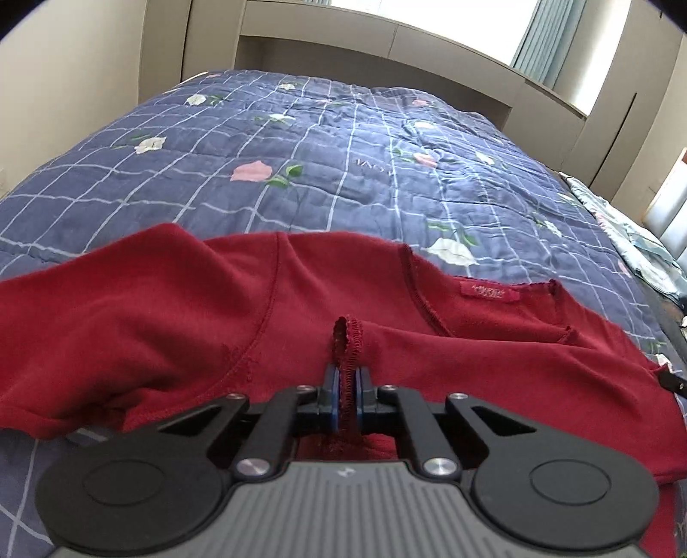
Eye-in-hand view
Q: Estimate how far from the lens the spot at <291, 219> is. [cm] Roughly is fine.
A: It's roughly 26 centimeters from the lens.
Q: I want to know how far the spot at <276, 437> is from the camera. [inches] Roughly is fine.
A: Roughly 3 inches from the viewpoint.
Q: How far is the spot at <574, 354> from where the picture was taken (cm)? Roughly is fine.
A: 20 centimeters from the camera.
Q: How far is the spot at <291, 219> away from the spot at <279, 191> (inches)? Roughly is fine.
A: It comes to 2 inches.
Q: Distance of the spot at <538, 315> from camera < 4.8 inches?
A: no
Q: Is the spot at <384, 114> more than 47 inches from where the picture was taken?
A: no
